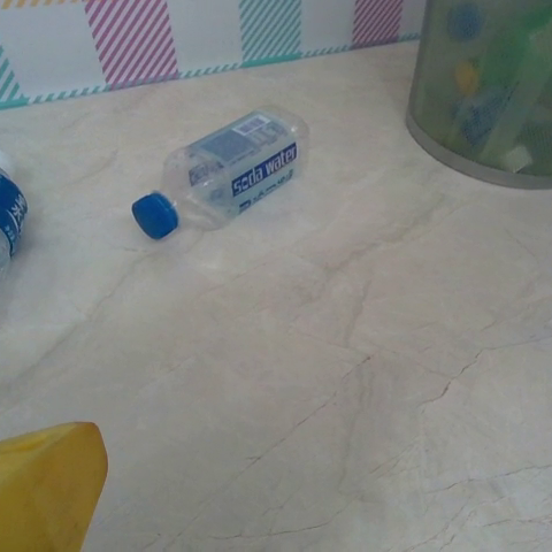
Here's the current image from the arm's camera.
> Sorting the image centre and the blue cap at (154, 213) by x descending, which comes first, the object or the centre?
The centre
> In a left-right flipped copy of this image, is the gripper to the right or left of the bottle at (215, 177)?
Left
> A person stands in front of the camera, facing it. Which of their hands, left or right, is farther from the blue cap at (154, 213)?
Left
